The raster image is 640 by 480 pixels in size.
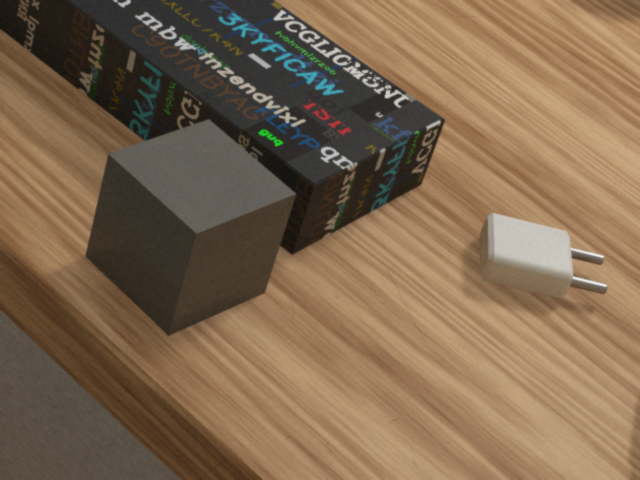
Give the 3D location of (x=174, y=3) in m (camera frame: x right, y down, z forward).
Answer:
(-0.061, -0.100, 0.716)

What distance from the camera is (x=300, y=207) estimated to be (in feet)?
2.137

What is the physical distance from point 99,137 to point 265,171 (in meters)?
0.102

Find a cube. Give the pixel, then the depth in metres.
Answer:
(188, 225), 0.584 metres

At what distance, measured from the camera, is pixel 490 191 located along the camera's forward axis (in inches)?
28.88

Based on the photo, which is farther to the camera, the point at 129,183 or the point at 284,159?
the point at 284,159

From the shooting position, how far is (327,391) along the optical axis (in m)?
0.610

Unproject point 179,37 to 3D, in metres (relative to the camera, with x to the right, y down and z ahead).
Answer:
(-0.058, -0.083, 0.697)

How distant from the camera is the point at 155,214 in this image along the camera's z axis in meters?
0.594

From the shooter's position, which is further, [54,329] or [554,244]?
[554,244]

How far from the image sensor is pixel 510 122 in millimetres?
781

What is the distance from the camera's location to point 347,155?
0.663 m

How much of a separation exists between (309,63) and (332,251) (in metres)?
0.086

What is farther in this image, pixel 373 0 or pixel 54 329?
pixel 373 0

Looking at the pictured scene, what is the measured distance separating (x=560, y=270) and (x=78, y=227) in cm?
19.2

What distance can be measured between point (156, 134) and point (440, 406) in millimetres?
167

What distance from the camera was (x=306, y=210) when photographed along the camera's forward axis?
2.132 ft

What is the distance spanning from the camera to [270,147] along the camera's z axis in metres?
0.654
